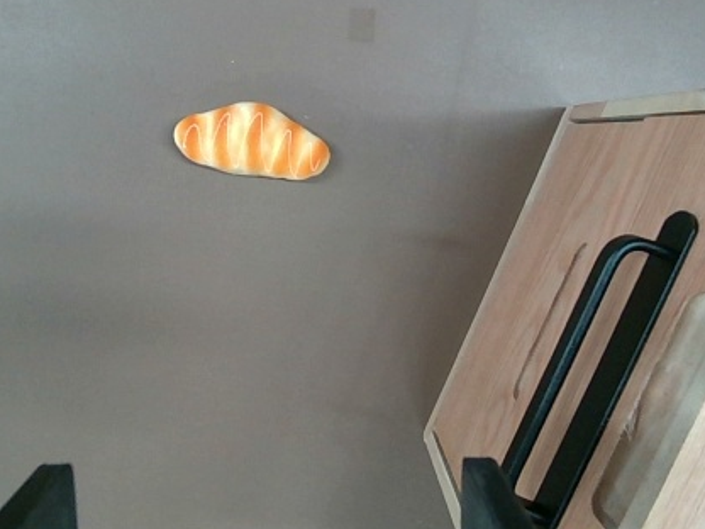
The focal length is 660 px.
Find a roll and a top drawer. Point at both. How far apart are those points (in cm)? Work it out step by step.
Roll: pixel (253, 143), depth ≈ 56.0 cm
Top drawer: pixel (693, 322), depth ≈ 31.5 cm
Difference across the image ≈ 26.3 cm
Depth difference = 56.0 − 31.5 = 24.5 cm
Straight-line distance = √(difference across the image² + depth difference²) = √(26.3² + 24.5²) = 35.9 cm
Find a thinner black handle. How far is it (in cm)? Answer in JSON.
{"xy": [561, 356], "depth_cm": 37.2}
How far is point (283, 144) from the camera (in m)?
0.562
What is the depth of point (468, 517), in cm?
13.8
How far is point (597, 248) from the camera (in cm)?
43.4
